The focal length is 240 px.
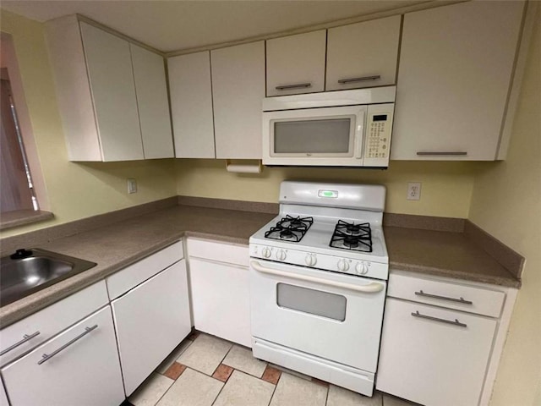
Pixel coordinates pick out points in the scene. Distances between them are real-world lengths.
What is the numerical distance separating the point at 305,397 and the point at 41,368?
1.31 meters

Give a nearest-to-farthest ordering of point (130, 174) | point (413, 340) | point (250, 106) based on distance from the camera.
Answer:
point (413, 340), point (250, 106), point (130, 174)

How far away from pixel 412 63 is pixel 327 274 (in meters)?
1.16

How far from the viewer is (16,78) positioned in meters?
1.28

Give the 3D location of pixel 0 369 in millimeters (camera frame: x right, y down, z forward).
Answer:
(-922, 567, 825)

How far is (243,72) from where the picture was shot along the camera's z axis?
5.12 ft

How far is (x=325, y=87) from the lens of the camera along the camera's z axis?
139 cm

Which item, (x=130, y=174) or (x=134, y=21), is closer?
(x=134, y=21)

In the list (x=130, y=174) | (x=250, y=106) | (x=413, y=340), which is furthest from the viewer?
(x=130, y=174)

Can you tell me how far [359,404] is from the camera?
140 cm

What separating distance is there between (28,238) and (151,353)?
3.14 feet

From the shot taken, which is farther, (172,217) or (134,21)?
(172,217)

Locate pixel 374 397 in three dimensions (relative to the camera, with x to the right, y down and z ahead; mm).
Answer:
(616, 1159, 1438)

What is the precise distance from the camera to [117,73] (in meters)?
1.44

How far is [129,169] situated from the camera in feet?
6.19

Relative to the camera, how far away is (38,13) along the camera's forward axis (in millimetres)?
1227

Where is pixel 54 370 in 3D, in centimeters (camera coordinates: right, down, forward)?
(-88, 68, 98)

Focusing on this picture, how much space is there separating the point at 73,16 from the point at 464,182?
2.39 m

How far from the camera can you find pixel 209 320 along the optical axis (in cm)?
176

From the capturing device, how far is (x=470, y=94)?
1.17 metres

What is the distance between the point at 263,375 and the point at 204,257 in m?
0.86

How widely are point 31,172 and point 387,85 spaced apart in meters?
2.06

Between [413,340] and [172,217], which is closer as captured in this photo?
[413,340]
